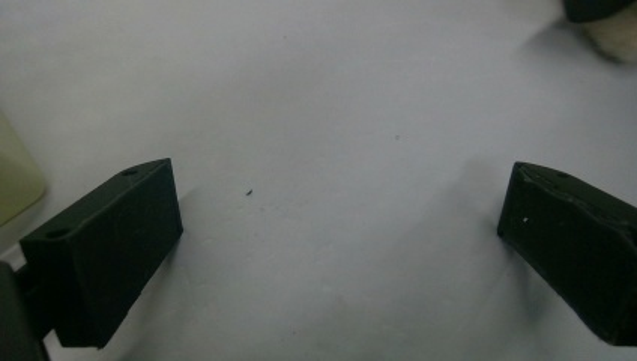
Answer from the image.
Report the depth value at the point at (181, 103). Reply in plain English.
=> 11.2 cm.
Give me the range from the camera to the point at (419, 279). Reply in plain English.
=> It's 9.0 cm away.
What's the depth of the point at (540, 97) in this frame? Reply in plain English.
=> About 11.7 cm from the camera.
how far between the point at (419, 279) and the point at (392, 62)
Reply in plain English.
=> Close to 7.8 cm.
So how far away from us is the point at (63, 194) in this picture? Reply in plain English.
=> I'd say 9.9 cm.
